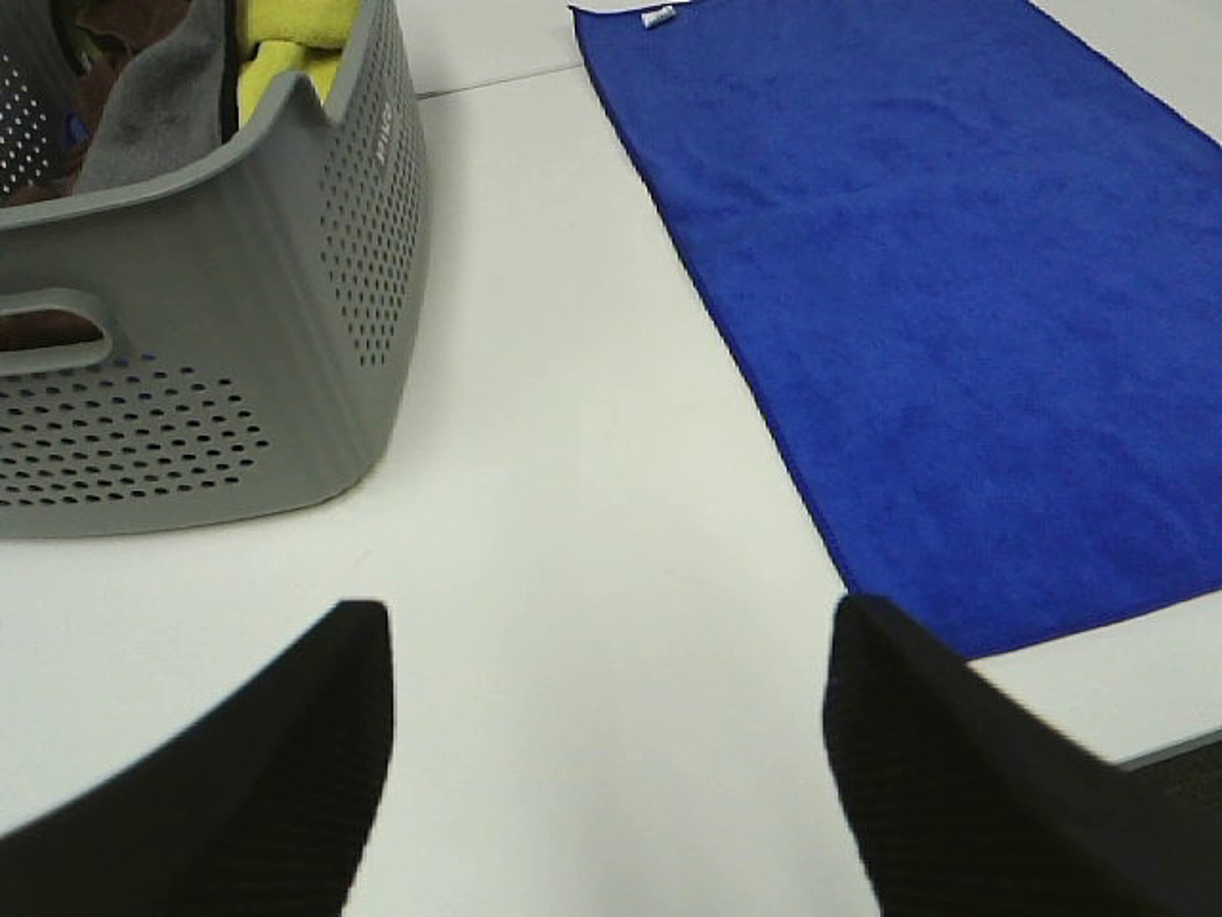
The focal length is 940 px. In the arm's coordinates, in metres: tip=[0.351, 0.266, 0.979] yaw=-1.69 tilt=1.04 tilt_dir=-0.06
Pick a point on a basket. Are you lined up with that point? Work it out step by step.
Basket: pixel (249, 281)
Where the gripper would land if lowered vertically: below the picture
Error right in the picture: about -0.139 m
Error up in the picture: about 0.203 m
Picture right, in the arm's axes = (cos(yaw), sin(yaw)) = (cos(-1.69), sin(-1.69)) = (-0.119, -0.993)
Picture up, in the arm's axes = (-sin(yaw), cos(yaw)) = (0.993, -0.119)
Move = error right * picture right + error up * picture up = -0.139 * (-0.119, -0.993) + 0.203 * (0.993, -0.119) = (0.218, 0.114) m
Goal = tip + move = (0.351, 0.266) + (0.218, 0.114) = (0.569, 0.380) m
Length of the move = sqrt(0.218^2 + 0.114^2) = 0.246 m
Lined up (within 0.02 m)? 0.246 >= 0.02, so no
